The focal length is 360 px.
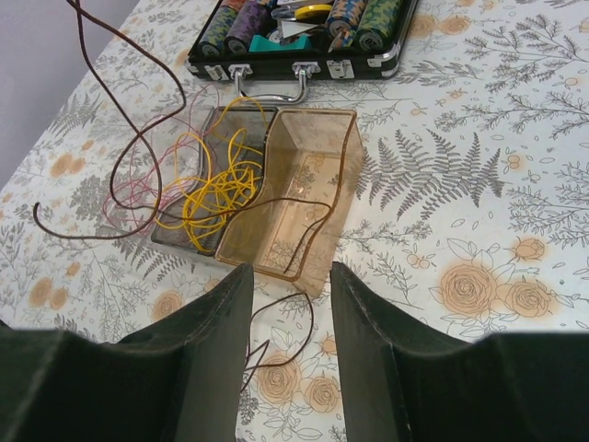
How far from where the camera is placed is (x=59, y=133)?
62.5 centimetres

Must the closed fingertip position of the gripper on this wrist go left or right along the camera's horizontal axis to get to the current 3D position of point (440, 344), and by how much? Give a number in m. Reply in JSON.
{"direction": "right", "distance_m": 0.030}

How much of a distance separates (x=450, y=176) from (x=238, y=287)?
27.4 cm

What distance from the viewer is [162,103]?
546 millimetres

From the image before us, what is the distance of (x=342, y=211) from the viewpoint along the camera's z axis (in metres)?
0.346

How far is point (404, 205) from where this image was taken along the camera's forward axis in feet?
1.088

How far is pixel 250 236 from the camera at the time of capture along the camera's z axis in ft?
1.133

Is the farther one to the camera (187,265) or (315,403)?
(187,265)

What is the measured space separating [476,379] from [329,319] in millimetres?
283

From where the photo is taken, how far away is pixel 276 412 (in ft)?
0.971

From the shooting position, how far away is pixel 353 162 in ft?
1.110

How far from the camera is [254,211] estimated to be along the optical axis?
0.343m

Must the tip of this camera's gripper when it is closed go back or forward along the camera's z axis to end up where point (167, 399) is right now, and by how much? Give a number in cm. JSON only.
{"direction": "back", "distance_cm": 9.4}

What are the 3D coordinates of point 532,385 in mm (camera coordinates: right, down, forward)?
(21, 14, 31)

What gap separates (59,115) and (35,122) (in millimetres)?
68

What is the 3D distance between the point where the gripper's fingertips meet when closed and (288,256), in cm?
20.4

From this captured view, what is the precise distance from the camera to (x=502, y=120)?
1.086ft

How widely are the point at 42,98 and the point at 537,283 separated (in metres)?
0.832

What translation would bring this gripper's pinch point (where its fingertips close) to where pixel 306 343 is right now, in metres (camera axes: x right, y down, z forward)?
(0.012, 0.083, 0.162)

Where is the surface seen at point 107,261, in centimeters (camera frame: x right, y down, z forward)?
(-23.2, 4.6, 44.5)

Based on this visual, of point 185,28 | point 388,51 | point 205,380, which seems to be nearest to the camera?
point 205,380

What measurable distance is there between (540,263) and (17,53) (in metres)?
0.839

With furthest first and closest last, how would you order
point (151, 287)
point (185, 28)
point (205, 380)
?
point (185, 28) > point (151, 287) > point (205, 380)

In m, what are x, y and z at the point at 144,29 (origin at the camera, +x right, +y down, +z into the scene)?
(-0.282, -0.367, 0.673)

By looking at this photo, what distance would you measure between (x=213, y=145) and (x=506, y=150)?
0.285 meters

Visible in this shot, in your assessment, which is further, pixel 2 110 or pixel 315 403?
pixel 2 110

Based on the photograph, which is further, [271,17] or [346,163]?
[271,17]
